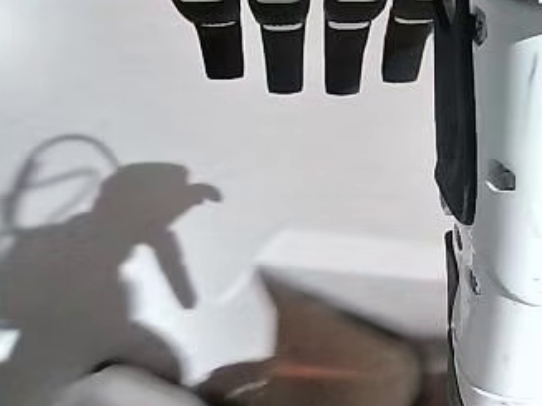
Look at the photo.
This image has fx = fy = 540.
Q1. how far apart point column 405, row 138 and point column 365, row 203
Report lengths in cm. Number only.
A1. 11.2

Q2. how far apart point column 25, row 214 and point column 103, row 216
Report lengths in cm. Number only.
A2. 7.5

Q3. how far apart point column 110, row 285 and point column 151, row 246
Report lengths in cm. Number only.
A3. 5.7

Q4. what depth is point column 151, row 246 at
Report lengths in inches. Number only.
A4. 24.4

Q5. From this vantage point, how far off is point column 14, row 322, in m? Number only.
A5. 0.577

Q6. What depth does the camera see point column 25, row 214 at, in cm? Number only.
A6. 58.7

